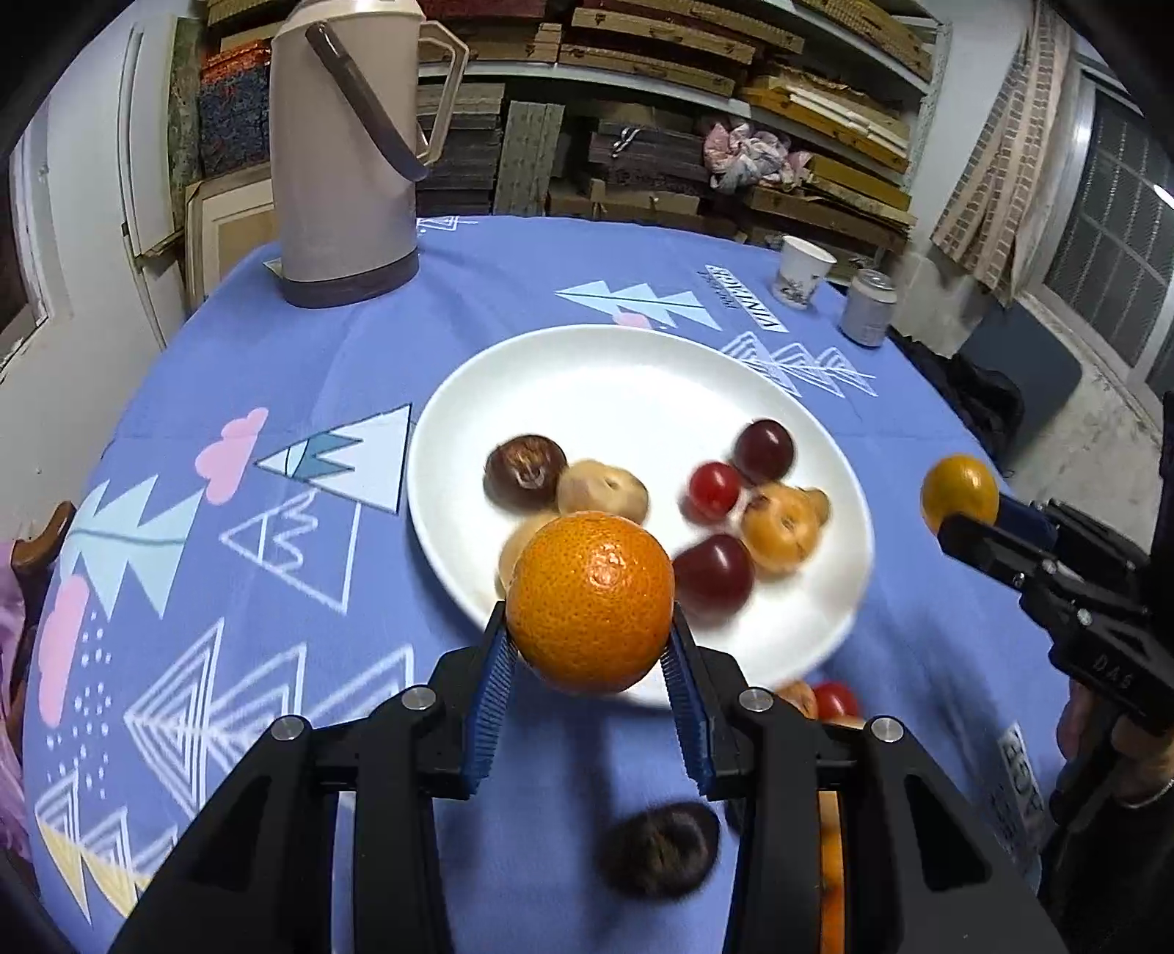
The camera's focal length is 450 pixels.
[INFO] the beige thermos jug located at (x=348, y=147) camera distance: 0.254 metres
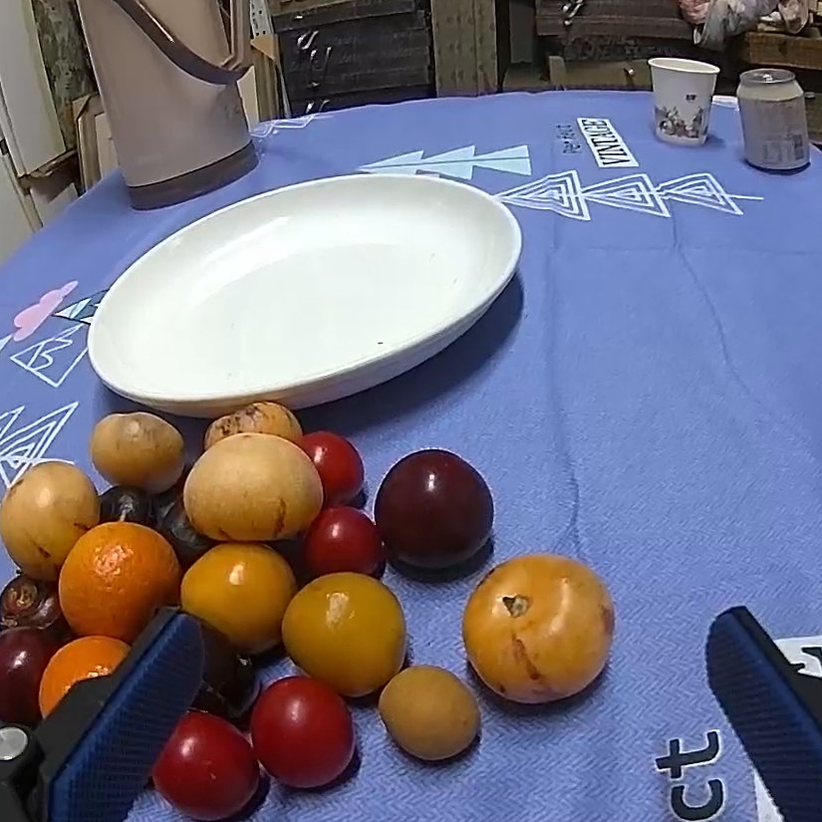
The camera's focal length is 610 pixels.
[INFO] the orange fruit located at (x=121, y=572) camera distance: 0.177 metres
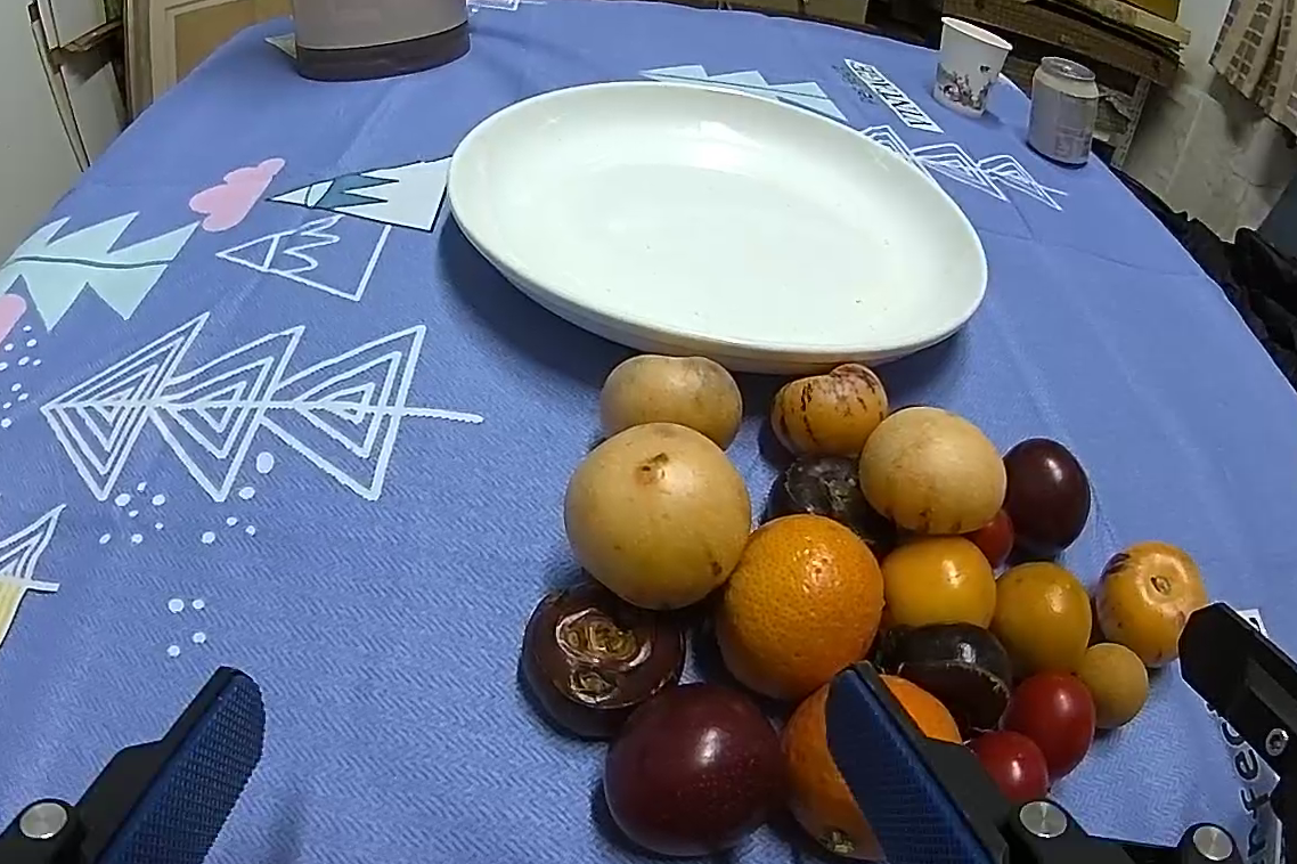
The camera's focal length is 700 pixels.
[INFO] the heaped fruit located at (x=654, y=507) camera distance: 0.158 metres
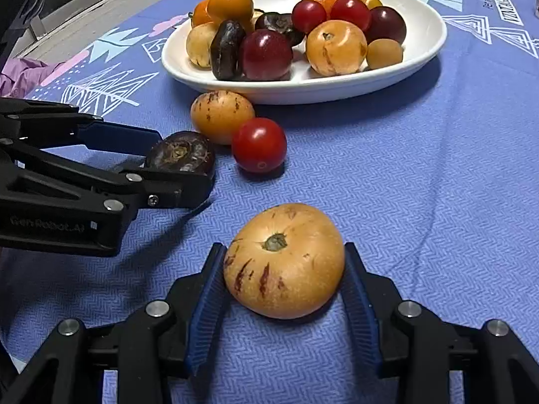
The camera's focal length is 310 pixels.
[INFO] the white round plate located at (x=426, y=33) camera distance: 0.226 metres
